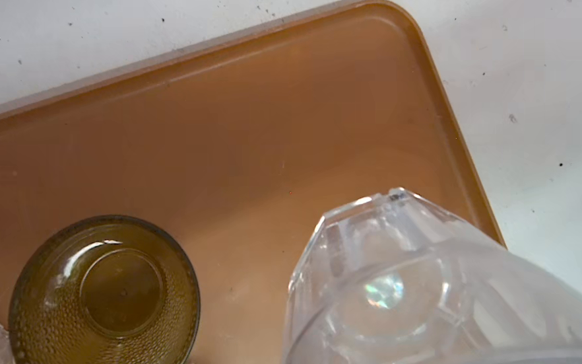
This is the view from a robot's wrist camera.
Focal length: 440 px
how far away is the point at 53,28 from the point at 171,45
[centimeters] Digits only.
7.0
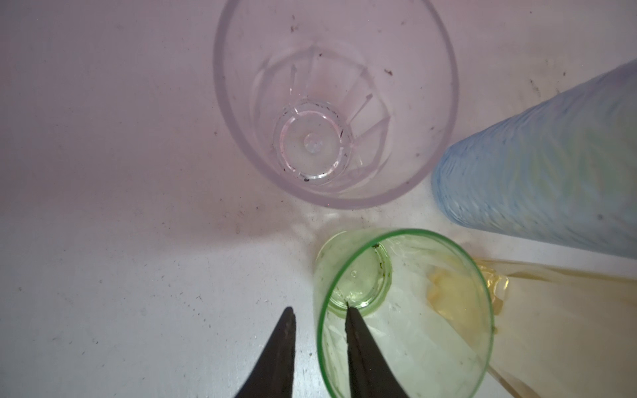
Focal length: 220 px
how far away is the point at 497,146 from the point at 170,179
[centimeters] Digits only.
19.8
